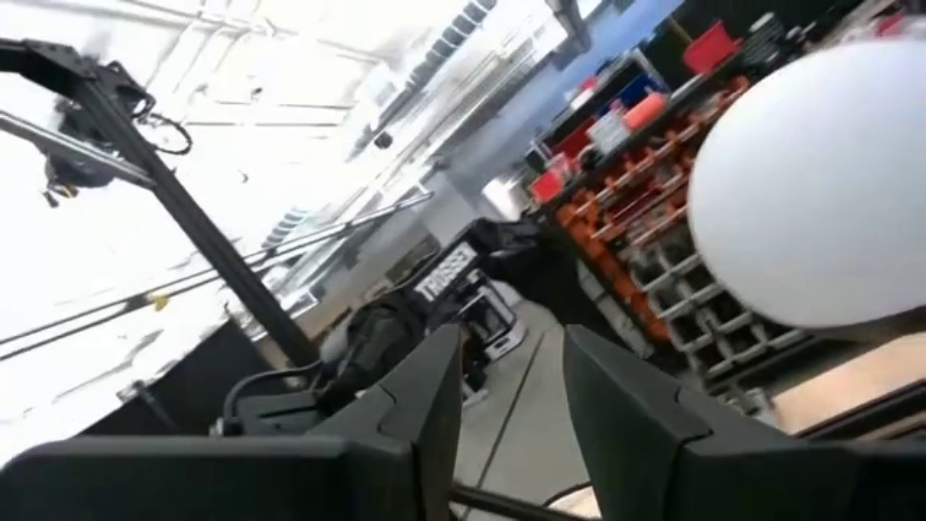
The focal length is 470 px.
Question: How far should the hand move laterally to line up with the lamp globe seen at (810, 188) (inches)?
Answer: 8.1 inches to the right.

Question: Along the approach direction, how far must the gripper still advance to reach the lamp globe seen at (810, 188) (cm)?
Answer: Around 19.1 centimetres.

